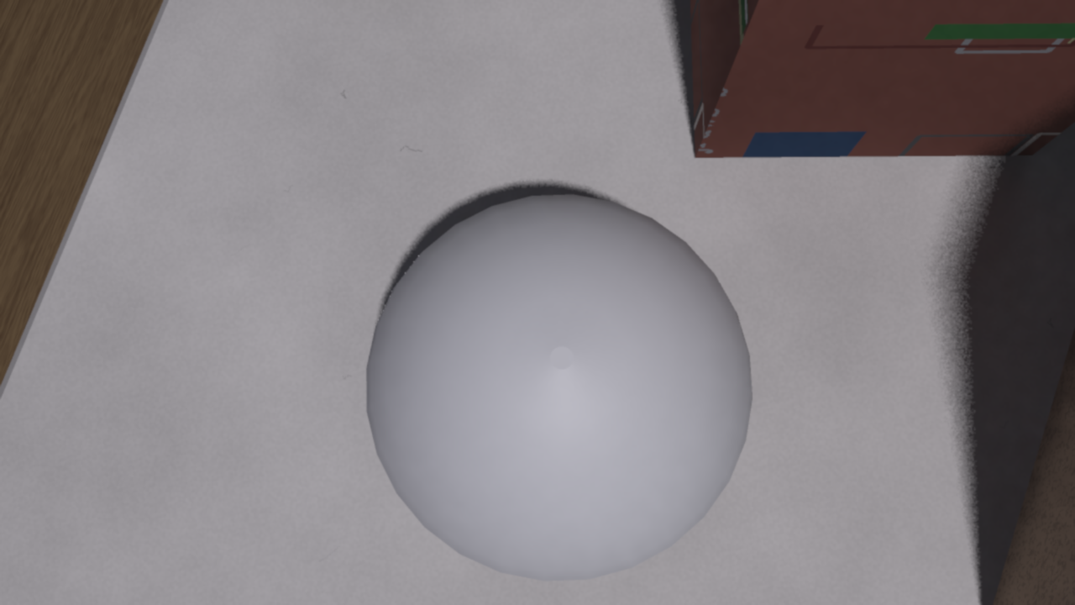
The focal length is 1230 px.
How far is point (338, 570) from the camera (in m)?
0.242
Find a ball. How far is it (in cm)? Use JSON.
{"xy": [558, 387], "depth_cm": 18.2}
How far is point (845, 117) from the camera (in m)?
0.233
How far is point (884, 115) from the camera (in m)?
0.232
